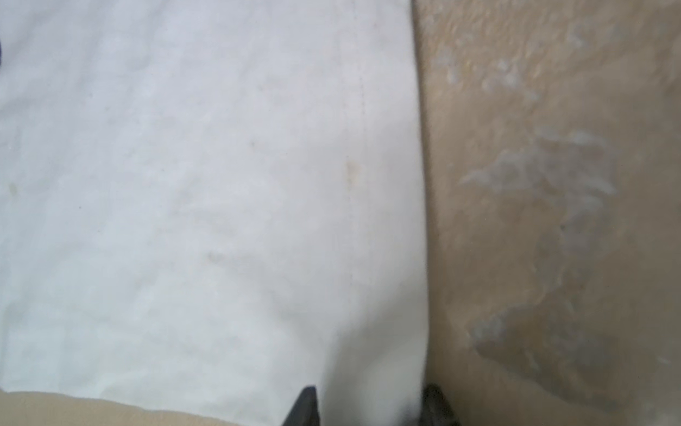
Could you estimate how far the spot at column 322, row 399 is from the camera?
10.9 centimeters
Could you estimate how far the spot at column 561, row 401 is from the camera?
8.1 centimeters
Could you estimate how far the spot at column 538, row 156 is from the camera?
8.1 centimeters
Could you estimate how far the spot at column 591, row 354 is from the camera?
7.7 centimeters
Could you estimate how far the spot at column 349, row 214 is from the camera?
10.3 centimeters
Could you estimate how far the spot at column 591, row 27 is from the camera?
7.5 centimeters
